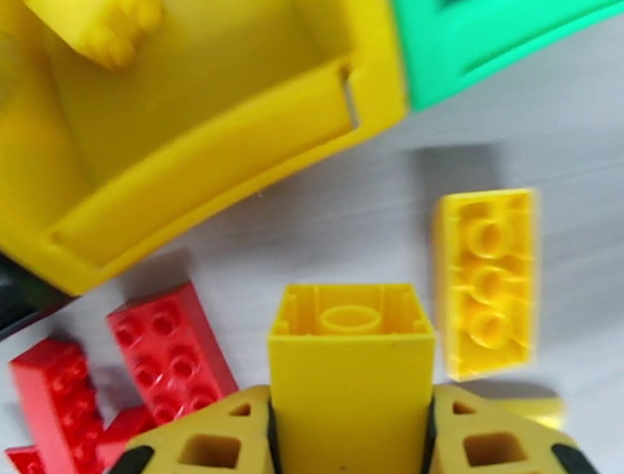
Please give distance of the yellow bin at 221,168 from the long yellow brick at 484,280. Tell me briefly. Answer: I'd say 3.6 inches.
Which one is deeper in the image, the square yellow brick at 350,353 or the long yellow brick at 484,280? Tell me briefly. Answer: The long yellow brick is farther.
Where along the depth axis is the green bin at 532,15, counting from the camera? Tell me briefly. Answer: About 4.2 inches from the camera.
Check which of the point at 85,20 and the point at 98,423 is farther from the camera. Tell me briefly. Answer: That would be the point at 98,423.
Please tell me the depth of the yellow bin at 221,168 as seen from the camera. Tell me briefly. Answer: The yellow bin at 221,168 sits about 4.4 inches away.
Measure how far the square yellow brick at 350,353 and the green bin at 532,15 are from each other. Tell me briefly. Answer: Estimated: 4.3 inches.
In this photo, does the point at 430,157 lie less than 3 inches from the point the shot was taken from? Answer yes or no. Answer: No.
